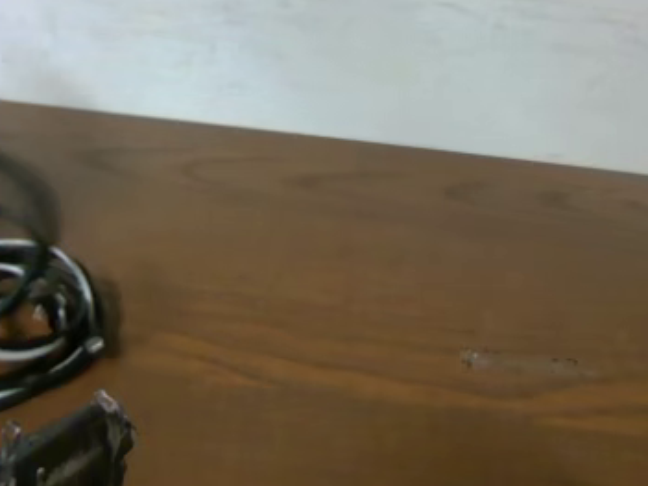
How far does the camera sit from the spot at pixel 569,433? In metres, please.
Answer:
0.300 metres.
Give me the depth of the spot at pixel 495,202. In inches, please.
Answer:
20.2 inches.
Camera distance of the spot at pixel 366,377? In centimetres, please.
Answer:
33.7 centimetres.
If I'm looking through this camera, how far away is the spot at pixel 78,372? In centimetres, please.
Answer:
34.5 centimetres.
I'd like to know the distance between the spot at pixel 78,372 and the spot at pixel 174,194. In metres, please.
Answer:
0.205 metres.
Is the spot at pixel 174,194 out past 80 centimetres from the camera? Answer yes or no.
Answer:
No.
